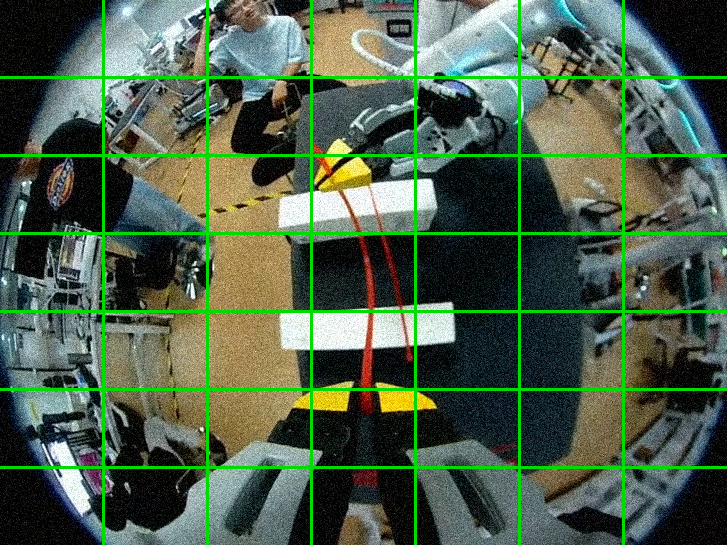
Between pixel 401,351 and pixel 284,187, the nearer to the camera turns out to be pixel 401,351.
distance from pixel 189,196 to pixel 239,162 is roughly 0.55 m
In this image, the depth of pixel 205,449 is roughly 1.07 m.
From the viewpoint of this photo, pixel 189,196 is 1.52 m away.
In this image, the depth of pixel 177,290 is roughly 1.40 m.
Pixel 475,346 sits 0.44 m from the camera.
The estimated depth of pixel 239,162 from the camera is 1.51 m.
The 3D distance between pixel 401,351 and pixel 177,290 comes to 1.79 m.
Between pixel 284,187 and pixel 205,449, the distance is 1.90 m.
